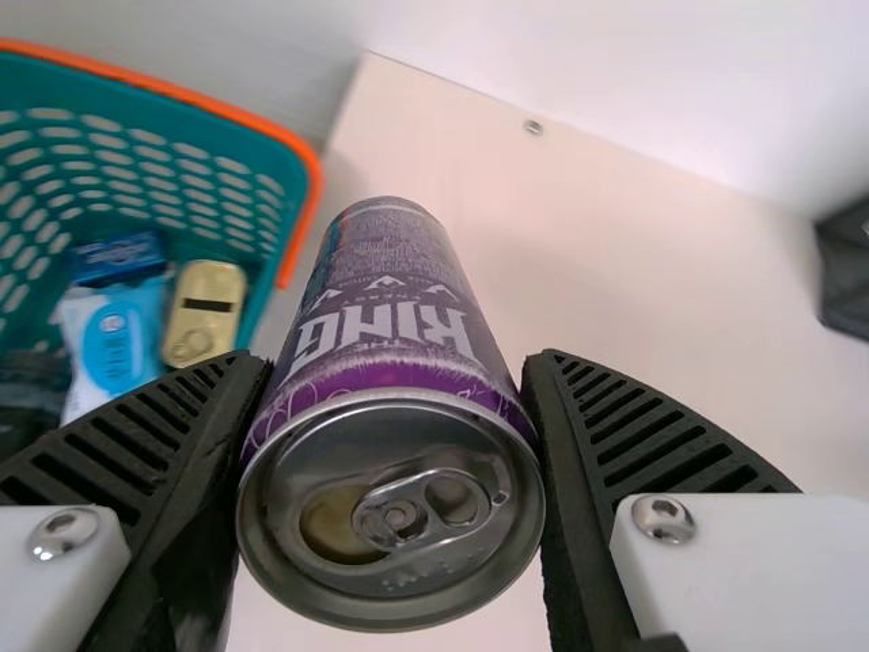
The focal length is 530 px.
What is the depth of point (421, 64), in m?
0.487
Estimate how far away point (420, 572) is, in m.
0.101
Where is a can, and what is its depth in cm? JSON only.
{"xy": [390, 512], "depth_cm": 9.5}
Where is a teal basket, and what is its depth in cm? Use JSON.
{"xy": [106, 156], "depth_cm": 43.5}
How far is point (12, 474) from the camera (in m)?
0.076
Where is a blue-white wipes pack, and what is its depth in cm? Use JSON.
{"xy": [110, 325], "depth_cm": 42.9}
